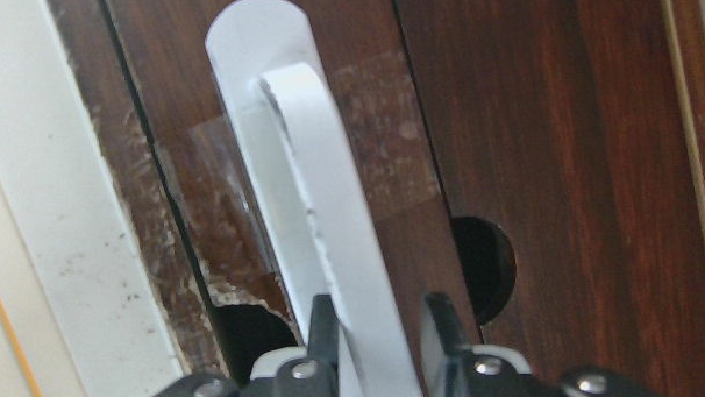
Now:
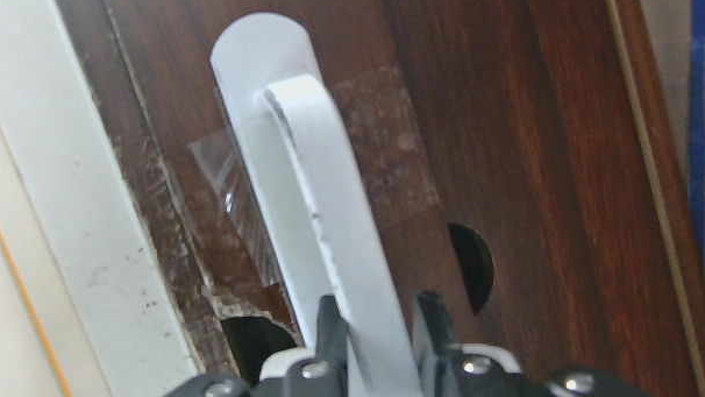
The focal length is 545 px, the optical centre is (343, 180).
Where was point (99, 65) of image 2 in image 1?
[76, 24]
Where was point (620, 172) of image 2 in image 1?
[661, 164]
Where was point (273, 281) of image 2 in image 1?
[270, 269]
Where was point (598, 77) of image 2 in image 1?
[642, 56]
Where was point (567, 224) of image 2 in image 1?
[599, 220]
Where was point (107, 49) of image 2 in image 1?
[85, 5]
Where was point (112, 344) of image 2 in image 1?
[88, 340]
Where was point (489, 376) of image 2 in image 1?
on the gripper
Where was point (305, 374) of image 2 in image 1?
moved
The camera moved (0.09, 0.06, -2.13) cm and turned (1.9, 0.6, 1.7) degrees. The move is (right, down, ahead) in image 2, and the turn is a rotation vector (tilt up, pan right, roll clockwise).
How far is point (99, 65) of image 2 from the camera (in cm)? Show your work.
Match in image 1: (76, 24)
Lens distortion: small
With the camera's turn undone = (76, 24) rotated by (-1.9, -0.6, -1.7) degrees = (67, 51)
Parallax in x = 67 − 99 = -32 px
Pixels from centre = 67 − 343 = -276 px
Depth = (focal length × move right − pixels from centre × move ahead) ÷ parallax = (545 × 0.09 − (-276) × (-2.13)) ÷ (-32) = (49.05 − 587.88) ÷ (-32) = -538.83 ÷ (-32) = 16.8 cm
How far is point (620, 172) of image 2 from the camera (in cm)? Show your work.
Match in image 1: (661, 164)
Lens distortion: small
With the camera's turn undone = (661, 164) rotated by (-1.9, -0.6, -1.7) degrees = (653, 173)
Parallax in x = 653 − 620 = 33 px
Pixels from centre = 653 − 343 = 310 px
Depth = (focal length × move right − pixels from centre × move ahead) ÷ parallax = (545 × 0.09 − 310 × (-2.13)) ÷ 33 = (49.05 − (-660.3)) ÷ 33 = 709.35 ÷ 33 = 21.5 cm
